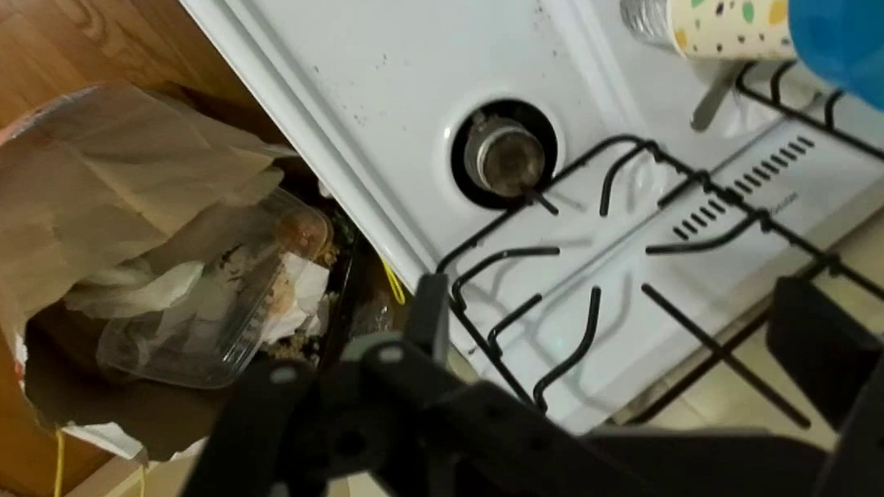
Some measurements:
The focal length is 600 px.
The round burner at (506, 146) measures 100 millimeters across.
